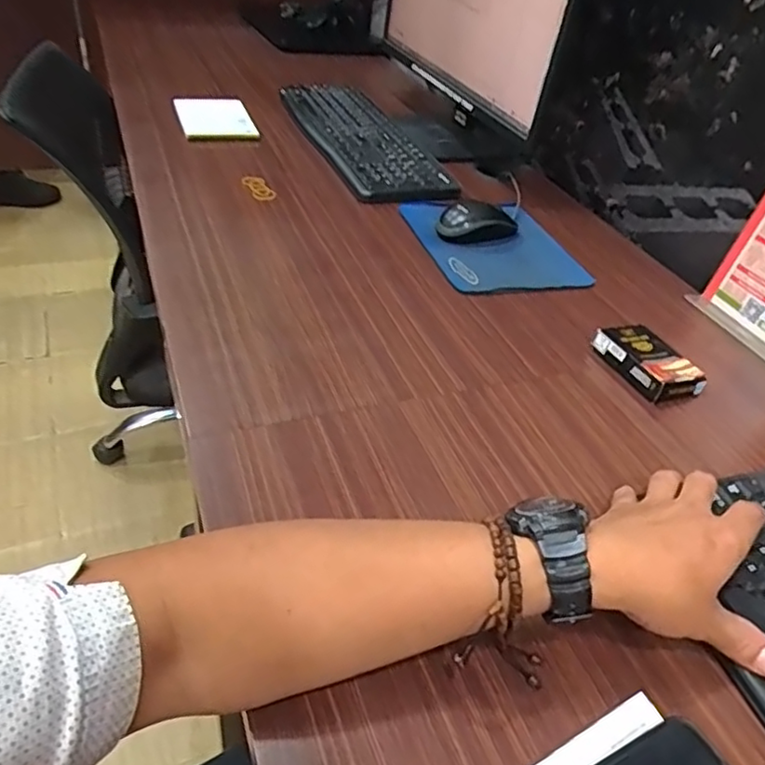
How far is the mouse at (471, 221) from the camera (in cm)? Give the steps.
Endpoints: (435, 225), (517, 225)
Physical size ~ 10.0 cm
Size in pixels = 517 - 435 = 82 px
Focal length ~ 620 px
Depth = focal length * physical size / size in pixels = 620 * 10.0 / 82 = 75.6 cm
